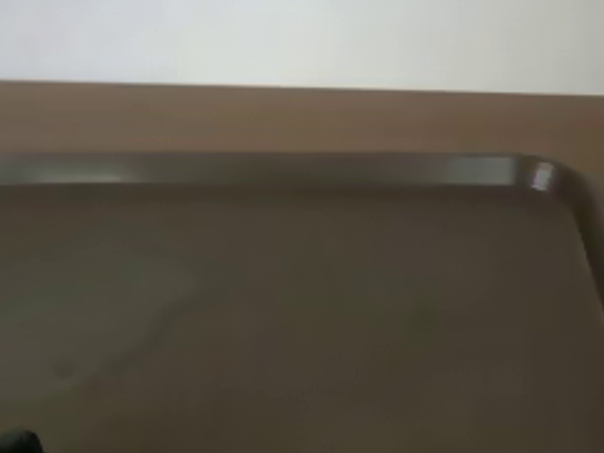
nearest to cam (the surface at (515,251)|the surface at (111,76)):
the surface at (515,251)
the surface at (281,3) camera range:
24 inches
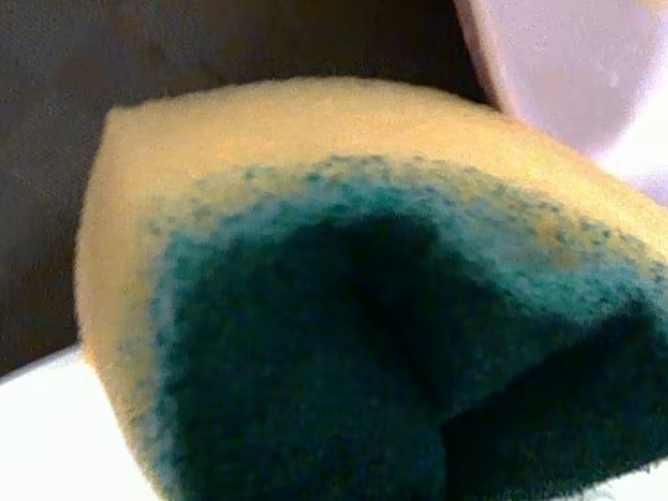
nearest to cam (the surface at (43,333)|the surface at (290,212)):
the surface at (290,212)
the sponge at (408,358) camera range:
3 inches
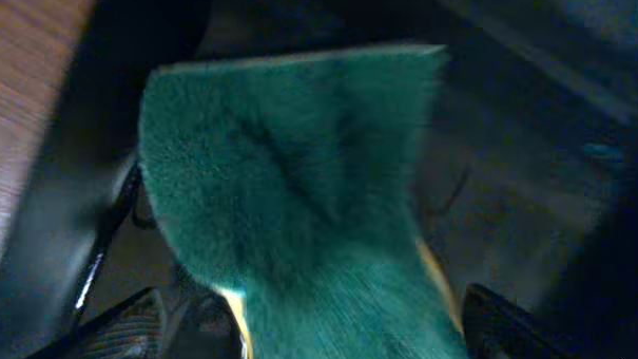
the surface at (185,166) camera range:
4 inches
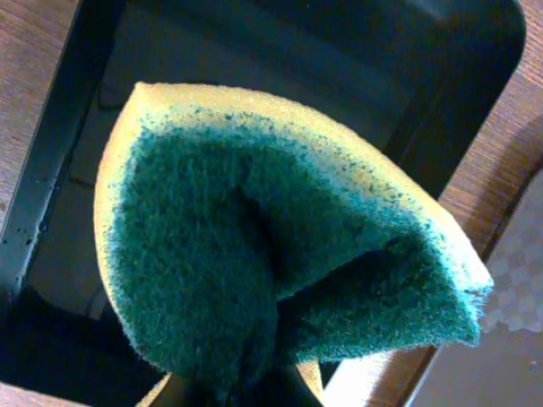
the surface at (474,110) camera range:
8 inches
